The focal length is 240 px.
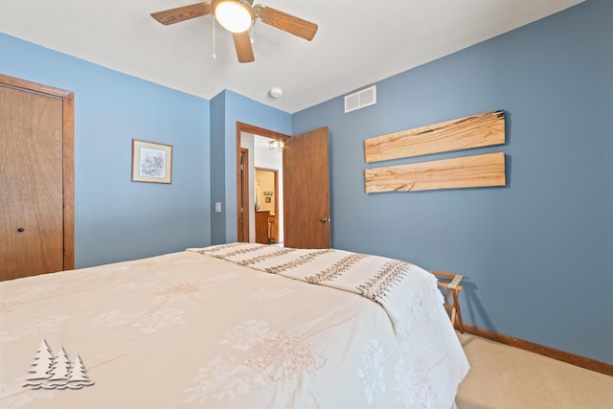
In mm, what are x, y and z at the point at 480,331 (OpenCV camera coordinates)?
(1480, 1084, 2068)

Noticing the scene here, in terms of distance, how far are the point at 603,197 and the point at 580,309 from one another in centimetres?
78

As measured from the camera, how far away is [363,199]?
282 cm

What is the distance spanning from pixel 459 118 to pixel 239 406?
2.55 meters

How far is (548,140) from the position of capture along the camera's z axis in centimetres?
179

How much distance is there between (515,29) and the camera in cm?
192

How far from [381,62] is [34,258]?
3526 millimetres

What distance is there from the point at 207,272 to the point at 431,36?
7.99ft

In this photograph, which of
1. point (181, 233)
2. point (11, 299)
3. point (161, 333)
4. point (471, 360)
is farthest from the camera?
point (181, 233)

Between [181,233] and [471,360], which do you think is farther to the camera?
[181,233]

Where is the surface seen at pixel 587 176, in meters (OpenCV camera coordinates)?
(1.92, -0.19, 1.66)

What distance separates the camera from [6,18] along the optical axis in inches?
70.1

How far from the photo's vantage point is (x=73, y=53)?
2.16 m

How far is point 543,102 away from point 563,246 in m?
1.07

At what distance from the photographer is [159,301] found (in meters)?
0.85

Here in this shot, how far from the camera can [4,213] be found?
1916 millimetres

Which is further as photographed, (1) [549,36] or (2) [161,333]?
(1) [549,36]

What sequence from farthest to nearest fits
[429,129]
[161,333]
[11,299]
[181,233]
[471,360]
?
[181,233] → [429,129] → [471,360] → [11,299] → [161,333]

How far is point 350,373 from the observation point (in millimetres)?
603

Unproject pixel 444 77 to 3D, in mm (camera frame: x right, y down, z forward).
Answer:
(1296, -1193, 2275)

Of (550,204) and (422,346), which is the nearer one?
(422,346)

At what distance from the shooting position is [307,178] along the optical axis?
321cm

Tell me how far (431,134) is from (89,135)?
3216mm
